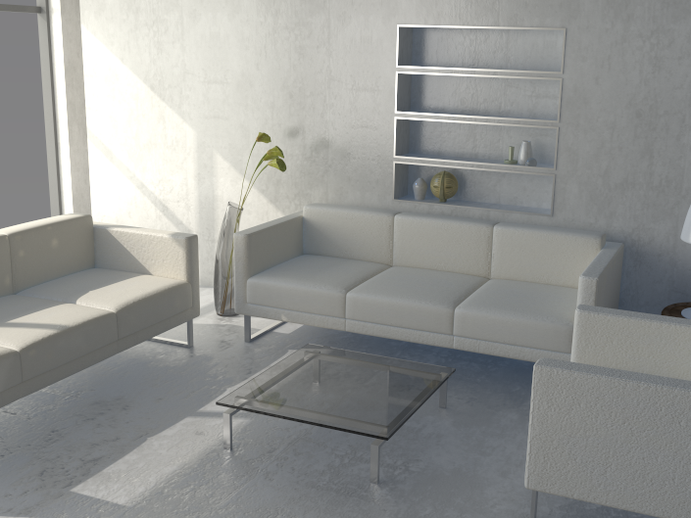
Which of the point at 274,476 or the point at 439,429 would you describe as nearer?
the point at 274,476

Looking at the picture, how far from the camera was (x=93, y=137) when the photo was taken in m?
5.86

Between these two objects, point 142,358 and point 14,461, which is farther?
point 142,358

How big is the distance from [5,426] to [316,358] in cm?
131

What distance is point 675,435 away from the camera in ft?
8.45

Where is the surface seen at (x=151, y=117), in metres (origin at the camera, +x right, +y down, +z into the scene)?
(-1.24, -0.90, 5.63)

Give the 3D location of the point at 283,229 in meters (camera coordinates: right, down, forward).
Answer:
(-0.34, -0.16, 4.85)

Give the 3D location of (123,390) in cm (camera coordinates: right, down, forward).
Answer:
(-101, 60, 402)

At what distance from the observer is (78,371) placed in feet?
12.5

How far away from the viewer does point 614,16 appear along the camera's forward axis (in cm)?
428

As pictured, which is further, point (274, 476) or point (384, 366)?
point (384, 366)

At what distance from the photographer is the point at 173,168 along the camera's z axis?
5.64m

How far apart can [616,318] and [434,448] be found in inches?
34.8

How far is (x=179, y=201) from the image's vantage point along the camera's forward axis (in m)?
5.67

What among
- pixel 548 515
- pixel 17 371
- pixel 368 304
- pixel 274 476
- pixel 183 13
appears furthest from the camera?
pixel 183 13

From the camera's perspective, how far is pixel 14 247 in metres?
4.20

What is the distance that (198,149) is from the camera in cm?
553

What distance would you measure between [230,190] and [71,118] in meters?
2.14

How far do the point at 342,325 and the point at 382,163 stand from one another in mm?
1106

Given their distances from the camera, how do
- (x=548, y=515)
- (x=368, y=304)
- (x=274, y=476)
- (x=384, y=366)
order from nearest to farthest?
(x=548, y=515)
(x=274, y=476)
(x=384, y=366)
(x=368, y=304)

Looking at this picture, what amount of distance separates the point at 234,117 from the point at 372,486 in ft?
9.45

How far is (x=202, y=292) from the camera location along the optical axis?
559cm

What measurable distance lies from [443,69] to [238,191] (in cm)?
154
